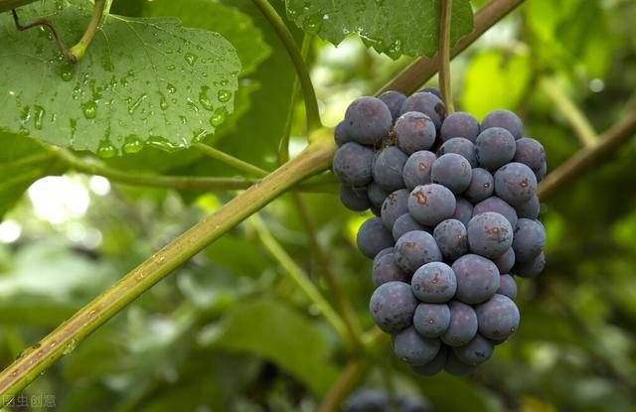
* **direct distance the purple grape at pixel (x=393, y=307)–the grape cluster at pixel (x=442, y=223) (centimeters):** 3.0
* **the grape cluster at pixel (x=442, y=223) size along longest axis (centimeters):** 8.9
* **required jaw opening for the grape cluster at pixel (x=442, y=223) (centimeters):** 5.8
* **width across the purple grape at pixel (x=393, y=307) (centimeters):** 1.4
